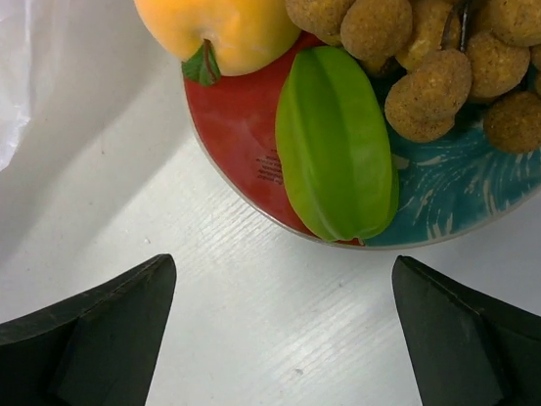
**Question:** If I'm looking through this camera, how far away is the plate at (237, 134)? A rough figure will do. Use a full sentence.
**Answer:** The camera sees the plate at (237, 134) at a depth of 21 centimeters.

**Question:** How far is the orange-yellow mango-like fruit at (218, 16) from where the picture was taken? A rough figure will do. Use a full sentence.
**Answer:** The orange-yellow mango-like fruit at (218, 16) lies at roughly 14 centimeters from the camera.

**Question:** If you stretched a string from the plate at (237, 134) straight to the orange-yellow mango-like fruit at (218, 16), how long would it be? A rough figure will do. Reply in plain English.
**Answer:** Straight-line distance, the plate at (237, 134) to the orange-yellow mango-like fruit at (218, 16): 7 centimeters.

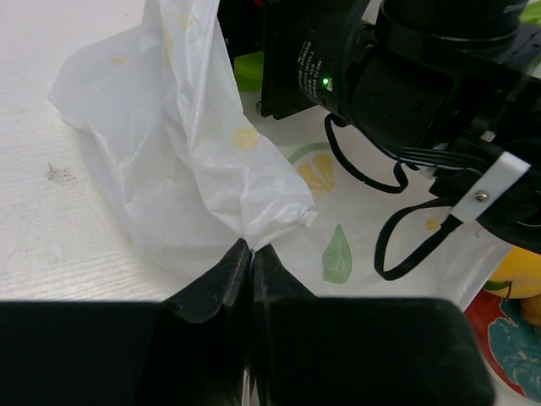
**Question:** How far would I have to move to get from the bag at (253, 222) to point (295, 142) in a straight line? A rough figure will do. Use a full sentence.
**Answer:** The direct distance between the bag at (253, 222) and point (295, 142) works out to 21 centimeters.

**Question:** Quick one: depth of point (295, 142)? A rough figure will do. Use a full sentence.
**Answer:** Point (295, 142) sits 32 centimeters from the camera.

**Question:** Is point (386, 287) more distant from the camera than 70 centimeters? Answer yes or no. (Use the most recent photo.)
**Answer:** no

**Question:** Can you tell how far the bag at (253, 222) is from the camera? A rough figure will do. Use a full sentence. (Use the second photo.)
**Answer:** The camera is separated from the bag at (253, 222) by 13 centimeters.

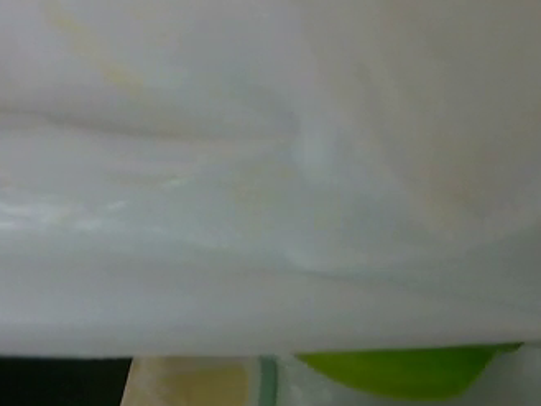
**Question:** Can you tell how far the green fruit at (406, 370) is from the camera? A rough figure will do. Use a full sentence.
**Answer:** The green fruit at (406, 370) is at a depth of 16 centimeters.

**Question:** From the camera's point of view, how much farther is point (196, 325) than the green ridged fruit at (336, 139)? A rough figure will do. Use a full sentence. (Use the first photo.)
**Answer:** Along the optical axis, point (196, 325) lies beyond the green ridged fruit at (336, 139) by 10 centimeters.

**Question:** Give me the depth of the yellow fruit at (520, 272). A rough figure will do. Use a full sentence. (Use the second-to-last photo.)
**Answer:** The range from the camera to the yellow fruit at (520, 272) is 28 centimeters.

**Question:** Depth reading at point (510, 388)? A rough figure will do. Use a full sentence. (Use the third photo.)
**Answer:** Relative to the camera, point (510, 388) sits at a depth of 16 centimeters.

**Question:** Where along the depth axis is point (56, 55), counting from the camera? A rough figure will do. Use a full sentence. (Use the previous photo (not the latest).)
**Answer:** The image puts point (56, 55) at a depth of 27 centimeters.

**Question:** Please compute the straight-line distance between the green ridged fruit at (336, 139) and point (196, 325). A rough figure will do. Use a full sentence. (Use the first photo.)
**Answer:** The segment joining the green ridged fruit at (336, 139) and point (196, 325) has a length of 17 centimeters.

